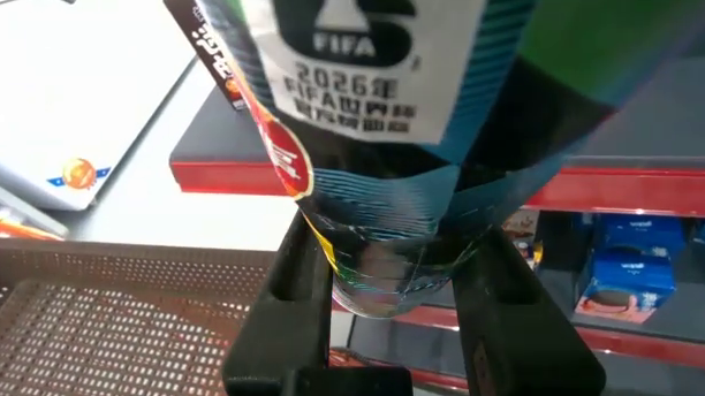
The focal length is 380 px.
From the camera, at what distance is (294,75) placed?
43mm

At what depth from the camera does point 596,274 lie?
1.694 ft

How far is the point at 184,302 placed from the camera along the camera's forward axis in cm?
46.6

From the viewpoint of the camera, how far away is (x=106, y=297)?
49.1 centimetres

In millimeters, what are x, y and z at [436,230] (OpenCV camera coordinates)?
(15, 6, 66)

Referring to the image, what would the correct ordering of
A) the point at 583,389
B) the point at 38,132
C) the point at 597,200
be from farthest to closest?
the point at 38,132
the point at 597,200
the point at 583,389

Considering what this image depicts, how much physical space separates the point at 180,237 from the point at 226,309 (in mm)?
1073

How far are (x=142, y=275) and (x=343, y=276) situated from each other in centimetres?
45.4

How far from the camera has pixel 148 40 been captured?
173.4 centimetres

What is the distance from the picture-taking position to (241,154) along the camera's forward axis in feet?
1.359

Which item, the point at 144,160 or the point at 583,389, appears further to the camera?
the point at 144,160

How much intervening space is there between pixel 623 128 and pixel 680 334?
443 millimetres

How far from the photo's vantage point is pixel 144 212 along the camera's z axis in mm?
1499

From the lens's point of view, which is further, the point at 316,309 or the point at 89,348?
the point at 89,348

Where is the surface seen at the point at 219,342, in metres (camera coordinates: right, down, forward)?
(-0.153, 0.166, 0.430)

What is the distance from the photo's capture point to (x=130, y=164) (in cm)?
164.7

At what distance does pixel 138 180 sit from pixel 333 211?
5.826ft
